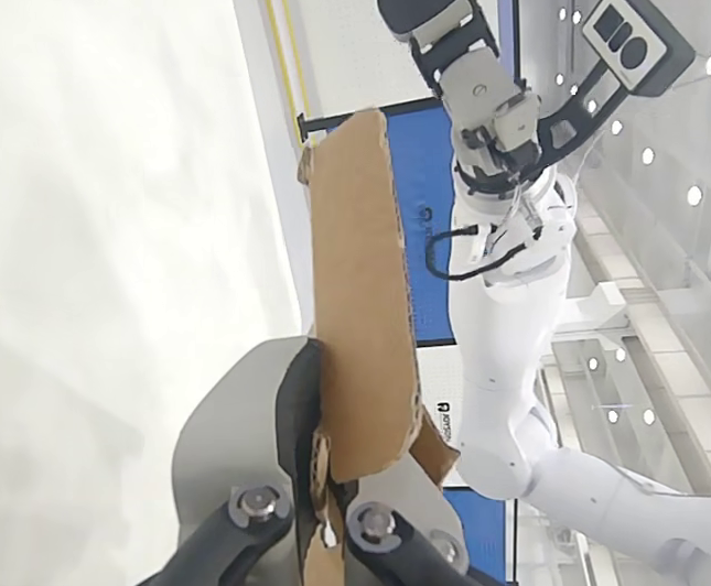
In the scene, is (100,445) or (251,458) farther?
(100,445)

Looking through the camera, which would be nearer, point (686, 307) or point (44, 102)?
point (44, 102)

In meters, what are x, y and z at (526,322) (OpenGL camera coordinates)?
(0.170, -0.030, -0.539)

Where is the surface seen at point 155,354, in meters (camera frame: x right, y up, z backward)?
(-0.143, -0.043, -0.369)

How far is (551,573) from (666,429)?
6.292 ft

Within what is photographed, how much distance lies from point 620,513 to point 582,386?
629.9cm

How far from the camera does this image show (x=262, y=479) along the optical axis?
92 millimetres

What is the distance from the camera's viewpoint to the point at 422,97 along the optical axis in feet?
9.568

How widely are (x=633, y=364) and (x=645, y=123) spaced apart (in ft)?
9.656

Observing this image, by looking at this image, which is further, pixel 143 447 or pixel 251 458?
pixel 143 447

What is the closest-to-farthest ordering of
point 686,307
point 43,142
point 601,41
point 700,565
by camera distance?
point 43,142, point 601,41, point 700,565, point 686,307

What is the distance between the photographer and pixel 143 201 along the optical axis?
377 millimetres

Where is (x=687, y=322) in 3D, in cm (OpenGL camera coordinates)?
(360.0, -31.3, -586.6)

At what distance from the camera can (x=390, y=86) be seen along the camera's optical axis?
9.547ft

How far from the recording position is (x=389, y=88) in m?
2.916

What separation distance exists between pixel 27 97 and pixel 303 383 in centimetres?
25.4

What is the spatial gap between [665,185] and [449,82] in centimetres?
719.8

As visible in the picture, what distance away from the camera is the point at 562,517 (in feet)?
2.013

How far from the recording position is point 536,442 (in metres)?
0.632

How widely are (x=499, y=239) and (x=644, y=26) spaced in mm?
166

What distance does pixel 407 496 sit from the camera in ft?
0.313

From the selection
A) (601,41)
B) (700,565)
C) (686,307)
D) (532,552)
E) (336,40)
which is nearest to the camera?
(601,41)

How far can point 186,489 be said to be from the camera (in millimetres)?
92
